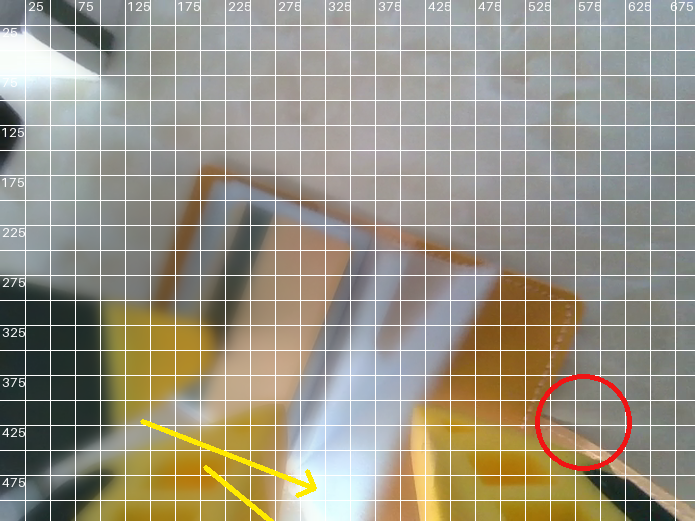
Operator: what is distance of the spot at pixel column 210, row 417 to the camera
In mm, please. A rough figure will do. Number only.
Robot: 173
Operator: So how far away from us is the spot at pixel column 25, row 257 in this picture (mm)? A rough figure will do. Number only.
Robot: 237
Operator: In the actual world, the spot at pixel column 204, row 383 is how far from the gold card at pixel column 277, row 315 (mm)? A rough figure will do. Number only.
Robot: 43
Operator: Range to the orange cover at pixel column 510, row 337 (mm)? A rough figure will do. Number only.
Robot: 142
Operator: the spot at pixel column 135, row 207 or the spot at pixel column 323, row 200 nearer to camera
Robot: spot at pixel column 323, row 200
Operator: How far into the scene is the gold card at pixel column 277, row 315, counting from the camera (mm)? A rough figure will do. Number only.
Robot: 166
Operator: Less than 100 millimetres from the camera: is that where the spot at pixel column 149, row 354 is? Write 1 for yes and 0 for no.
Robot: 0
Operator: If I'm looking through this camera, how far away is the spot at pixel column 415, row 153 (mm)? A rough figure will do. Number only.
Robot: 164
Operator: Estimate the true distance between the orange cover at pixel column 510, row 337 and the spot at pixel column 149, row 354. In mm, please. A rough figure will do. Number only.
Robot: 114
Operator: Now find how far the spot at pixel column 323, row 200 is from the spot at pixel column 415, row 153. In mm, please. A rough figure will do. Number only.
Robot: 41
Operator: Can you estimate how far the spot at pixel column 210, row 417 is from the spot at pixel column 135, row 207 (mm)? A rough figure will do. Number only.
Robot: 111
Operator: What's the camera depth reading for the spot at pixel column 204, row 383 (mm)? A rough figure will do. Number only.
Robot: 174
